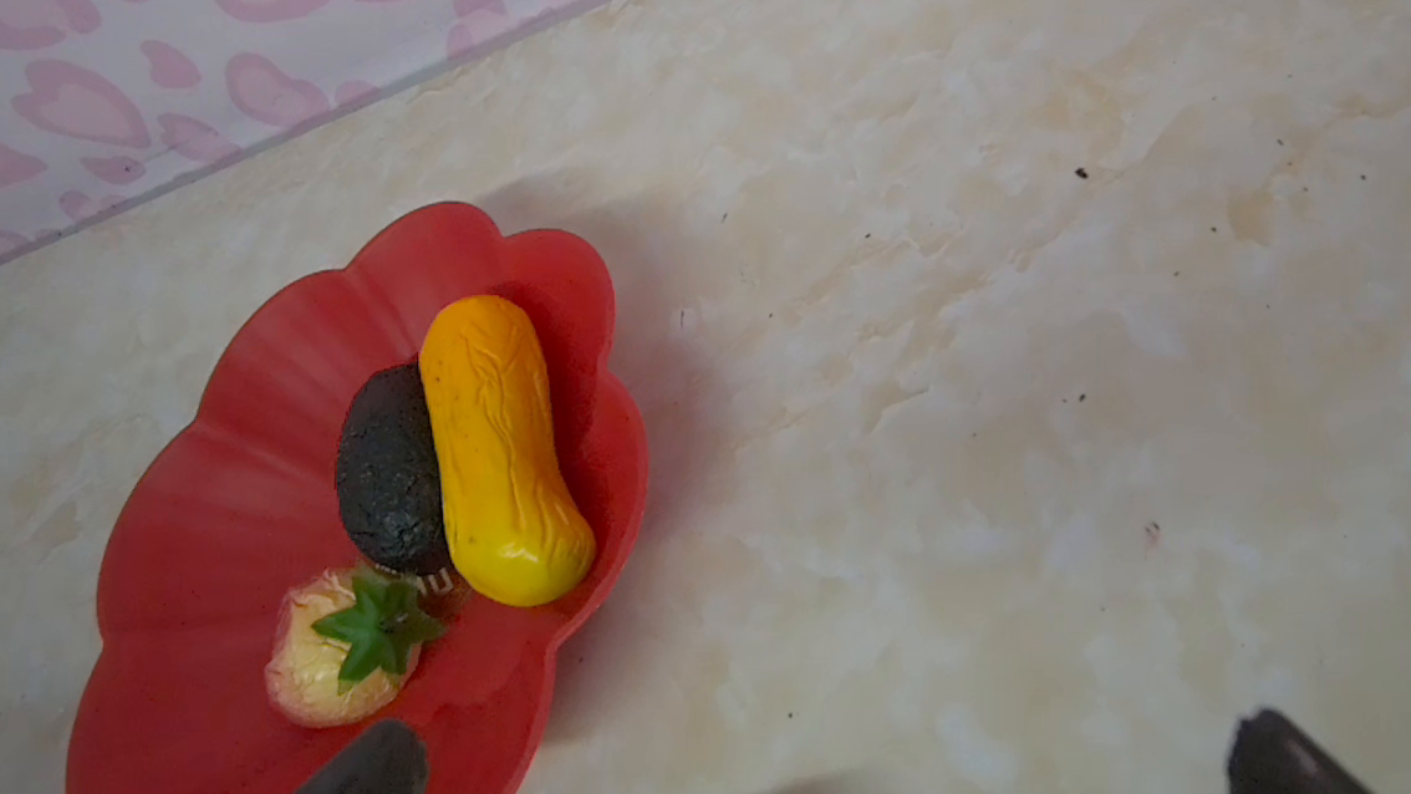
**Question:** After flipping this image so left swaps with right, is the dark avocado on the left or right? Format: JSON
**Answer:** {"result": "right"}

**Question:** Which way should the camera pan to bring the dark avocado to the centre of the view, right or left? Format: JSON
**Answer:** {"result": "left"}

